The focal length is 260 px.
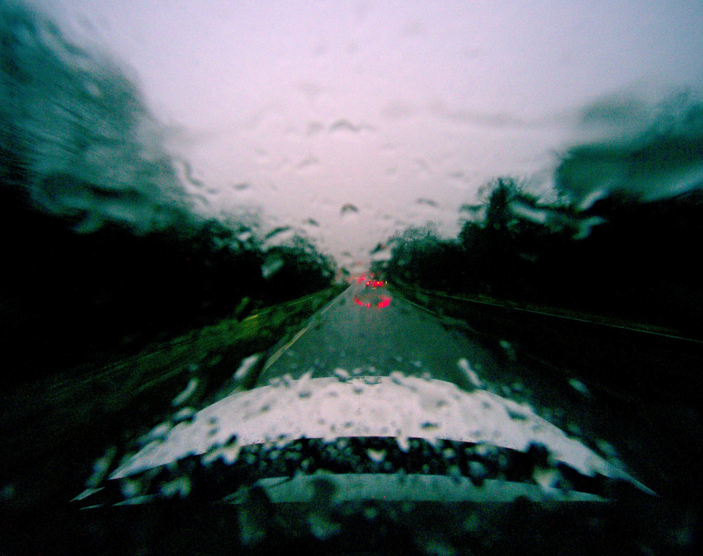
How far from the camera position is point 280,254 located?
2600cm

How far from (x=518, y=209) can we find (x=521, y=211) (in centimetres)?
36

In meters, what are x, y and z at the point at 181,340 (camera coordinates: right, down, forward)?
(-4.99, 1.80, 7.51)

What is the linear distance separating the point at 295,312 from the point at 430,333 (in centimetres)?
689

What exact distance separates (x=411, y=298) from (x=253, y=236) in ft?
44.8

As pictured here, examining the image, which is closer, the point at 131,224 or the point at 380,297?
the point at 131,224

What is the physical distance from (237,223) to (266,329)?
15793mm

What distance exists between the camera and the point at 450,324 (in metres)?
8.88

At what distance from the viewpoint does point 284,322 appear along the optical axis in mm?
9546

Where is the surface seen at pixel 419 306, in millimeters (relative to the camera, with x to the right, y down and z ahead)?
(3554, 1653, 14854)

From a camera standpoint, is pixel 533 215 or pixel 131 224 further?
pixel 533 215

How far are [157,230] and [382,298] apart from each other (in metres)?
20.8

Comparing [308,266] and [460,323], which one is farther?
[308,266]

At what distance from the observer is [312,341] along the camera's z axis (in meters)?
6.65

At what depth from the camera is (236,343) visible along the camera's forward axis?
6.41 metres

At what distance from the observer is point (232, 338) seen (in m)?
6.38

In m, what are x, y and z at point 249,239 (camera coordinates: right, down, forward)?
(-8.77, -2.96, 21.56)

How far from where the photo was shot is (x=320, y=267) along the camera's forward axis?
5046 cm

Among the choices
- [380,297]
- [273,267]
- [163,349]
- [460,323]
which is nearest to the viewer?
[163,349]

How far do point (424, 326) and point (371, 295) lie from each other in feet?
68.4

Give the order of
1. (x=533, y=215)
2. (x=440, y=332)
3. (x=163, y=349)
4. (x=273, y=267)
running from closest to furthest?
(x=163, y=349), (x=440, y=332), (x=533, y=215), (x=273, y=267)

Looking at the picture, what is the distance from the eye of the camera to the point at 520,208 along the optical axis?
727 inches

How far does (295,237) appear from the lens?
123ft
